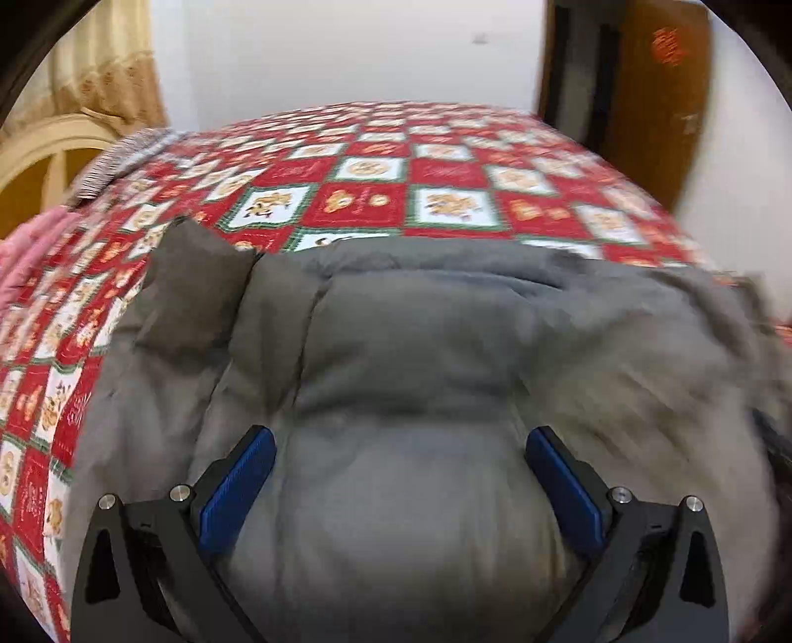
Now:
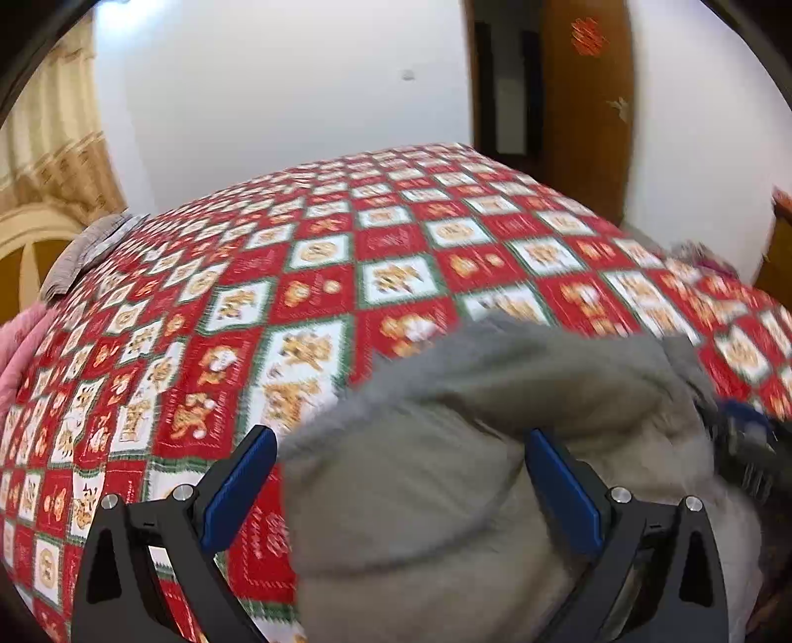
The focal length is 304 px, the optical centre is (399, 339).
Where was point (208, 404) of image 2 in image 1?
hidden
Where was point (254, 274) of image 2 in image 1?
[293, 180]
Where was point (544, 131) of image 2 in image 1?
[608, 125]
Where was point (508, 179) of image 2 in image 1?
[575, 151]
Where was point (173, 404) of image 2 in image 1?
hidden
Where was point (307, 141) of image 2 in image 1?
[366, 84]
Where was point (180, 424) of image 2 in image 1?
hidden
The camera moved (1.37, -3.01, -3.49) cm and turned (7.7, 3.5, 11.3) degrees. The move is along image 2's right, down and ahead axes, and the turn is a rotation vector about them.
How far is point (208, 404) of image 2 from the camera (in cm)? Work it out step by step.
Match in image 1: hidden, so can't triangulate
Depth by eye ≈ 20.3 cm
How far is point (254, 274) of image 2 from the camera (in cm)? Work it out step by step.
Match in image 1: (293, 180)
Lens distortion: too large to triangulate
Depth by eye ≈ 34.5 cm
